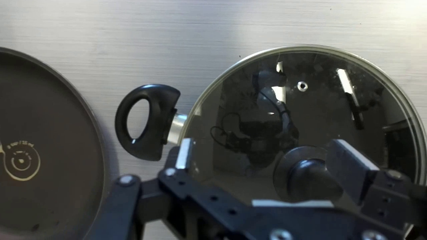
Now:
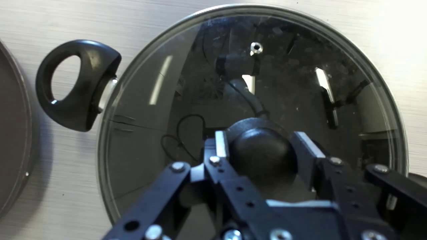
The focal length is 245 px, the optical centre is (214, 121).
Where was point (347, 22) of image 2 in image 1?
[379, 24]
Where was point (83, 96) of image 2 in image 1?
[156, 133]
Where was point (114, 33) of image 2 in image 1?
[157, 56]
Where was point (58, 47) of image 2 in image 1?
[129, 93]
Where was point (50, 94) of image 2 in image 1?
[127, 134]
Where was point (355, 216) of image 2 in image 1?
on the gripper
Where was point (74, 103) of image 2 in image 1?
[149, 140]
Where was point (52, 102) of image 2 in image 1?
[132, 142]
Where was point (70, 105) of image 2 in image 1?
[146, 142]
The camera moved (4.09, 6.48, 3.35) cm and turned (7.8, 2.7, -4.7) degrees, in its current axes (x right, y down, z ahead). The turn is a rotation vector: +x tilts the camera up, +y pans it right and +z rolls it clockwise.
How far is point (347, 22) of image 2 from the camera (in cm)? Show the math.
Match in image 1: (379, 24)
Lens distortion: small
Without the rotation = (379, 24) rotated by (-7.8, -2.7, 4.7) degrees = (362, 75)
Disparity in y = 75 - 22 = 53 px
Pixels from centre = 75 - 121 = -46 px
Depth = (focal length * move down - pixels from centre * move ahead) / disparity = (245 * 6.48 - (-46) * 3.35) / 53 = (1587.6 - (-154.1)) / 53 = 1741.7 / 53 = 32.9 cm
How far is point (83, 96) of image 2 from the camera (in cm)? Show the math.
Match in image 1: (156, 133)
Lens distortion: small
Without the rotation = (156, 133) rotated by (-7.8, -2.7, 4.7) degrees = (140, 162)
Disparity in y = 162 - 96 = 66 px
Pixels from centre = 162 - 121 = 41 px
Depth = (focal length * move down - pixels from centre * move ahead) / disparity = (245 * 6.48 - 41 * 3.35) / 66 = (1587.6 - 137.35) / 66 = 1450.25 / 66 = 22.0 cm
